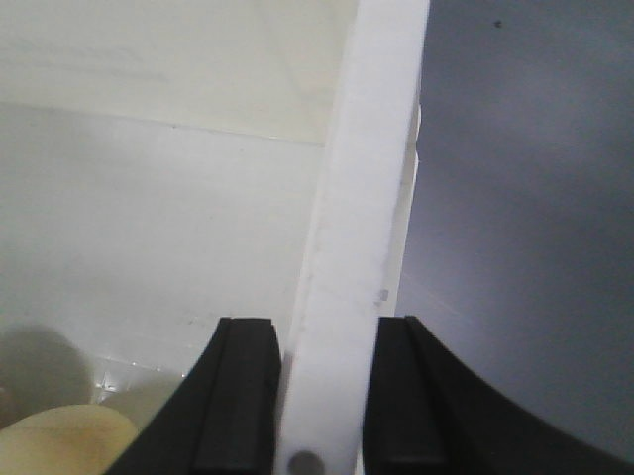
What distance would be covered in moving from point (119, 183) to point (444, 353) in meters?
0.30

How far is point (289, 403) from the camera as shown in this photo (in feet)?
0.26

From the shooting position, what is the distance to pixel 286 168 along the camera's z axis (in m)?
0.33

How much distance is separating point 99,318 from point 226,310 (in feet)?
0.28

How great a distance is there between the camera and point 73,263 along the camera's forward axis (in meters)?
0.34

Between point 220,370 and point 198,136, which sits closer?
point 220,370

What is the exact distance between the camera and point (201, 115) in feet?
1.07

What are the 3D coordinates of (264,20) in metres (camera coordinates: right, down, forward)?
(-0.022, -0.086, 0.213)

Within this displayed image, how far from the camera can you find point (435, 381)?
8.2 centimetres

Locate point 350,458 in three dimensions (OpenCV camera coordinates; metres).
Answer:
(0.005, 0.037, 0.076)

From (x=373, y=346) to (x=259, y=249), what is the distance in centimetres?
23.8

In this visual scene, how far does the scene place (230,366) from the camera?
89mm

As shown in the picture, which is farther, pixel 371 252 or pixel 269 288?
pixel 269 288

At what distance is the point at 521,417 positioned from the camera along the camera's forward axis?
0.07m

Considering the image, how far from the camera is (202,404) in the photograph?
0.08m

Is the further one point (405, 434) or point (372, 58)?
point (372, 58)

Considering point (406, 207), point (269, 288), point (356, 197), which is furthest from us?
point (406, 207)

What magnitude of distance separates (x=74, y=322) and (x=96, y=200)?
83 millimetres

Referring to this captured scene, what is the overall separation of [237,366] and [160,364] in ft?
0.80

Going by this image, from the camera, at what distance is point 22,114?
1.192ft

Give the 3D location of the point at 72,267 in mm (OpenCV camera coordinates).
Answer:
(-165, 32, 337)

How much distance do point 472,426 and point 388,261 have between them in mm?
31

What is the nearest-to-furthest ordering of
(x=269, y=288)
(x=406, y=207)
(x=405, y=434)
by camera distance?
1. (x=405, y=434)
2. (x=269, y=288)
3. (x=406, y=207)
